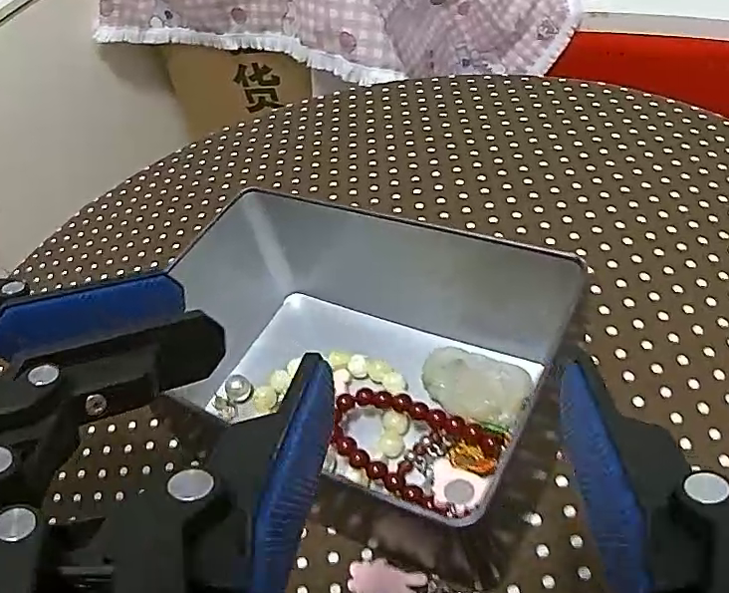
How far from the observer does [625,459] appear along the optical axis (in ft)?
0.277

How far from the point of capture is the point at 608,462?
0.087 m

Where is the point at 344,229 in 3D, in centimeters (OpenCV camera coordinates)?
(-0.8, -2.5, 23.1)

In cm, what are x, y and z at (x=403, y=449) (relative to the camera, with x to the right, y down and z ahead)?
(1.3, 5.6, 21.9)

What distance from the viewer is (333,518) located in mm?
194

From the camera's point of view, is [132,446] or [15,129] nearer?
[132,446]

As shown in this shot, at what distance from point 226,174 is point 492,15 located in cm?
95.3

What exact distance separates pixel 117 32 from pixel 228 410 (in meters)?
0.947

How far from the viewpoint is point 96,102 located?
99.7 cm

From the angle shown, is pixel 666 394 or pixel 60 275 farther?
pixel 60 275

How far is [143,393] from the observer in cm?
12.9

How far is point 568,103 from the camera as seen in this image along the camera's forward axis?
353 mm

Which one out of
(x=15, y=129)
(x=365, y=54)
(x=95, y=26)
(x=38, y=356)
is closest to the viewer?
(x=38, y=356)

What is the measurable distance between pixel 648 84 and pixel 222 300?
113.3 cm

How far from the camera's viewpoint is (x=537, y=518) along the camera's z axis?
196 millimetres

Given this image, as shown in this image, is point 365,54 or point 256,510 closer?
point 256,510

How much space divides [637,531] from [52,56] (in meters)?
1.083

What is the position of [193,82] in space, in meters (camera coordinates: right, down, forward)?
(-0.338, -0.400, 1.103)

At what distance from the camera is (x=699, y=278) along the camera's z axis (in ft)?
0.796

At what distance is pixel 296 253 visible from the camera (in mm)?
264

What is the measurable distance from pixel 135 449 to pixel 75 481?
0.116 feet

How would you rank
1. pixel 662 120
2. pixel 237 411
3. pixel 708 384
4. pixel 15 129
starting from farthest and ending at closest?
pixel 15 129, pixel 662 120, pixel 237 411, pixel 708 384
